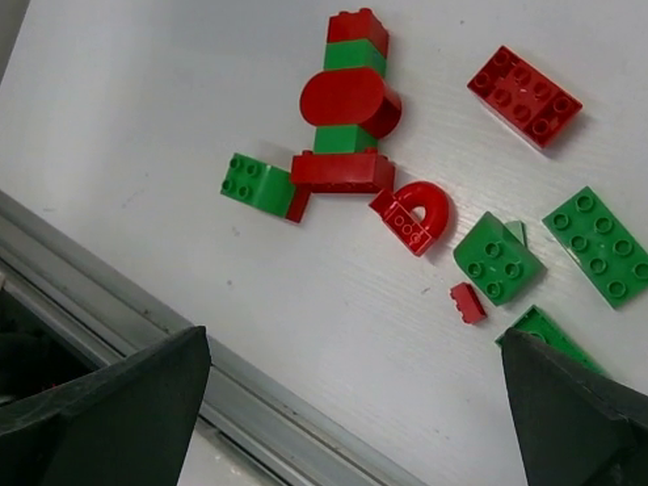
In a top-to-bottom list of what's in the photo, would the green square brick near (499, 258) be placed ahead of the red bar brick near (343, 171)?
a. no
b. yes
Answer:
a
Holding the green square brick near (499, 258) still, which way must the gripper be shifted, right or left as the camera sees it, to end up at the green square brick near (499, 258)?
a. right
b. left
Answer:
a
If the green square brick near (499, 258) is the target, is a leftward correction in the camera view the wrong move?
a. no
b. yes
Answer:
b
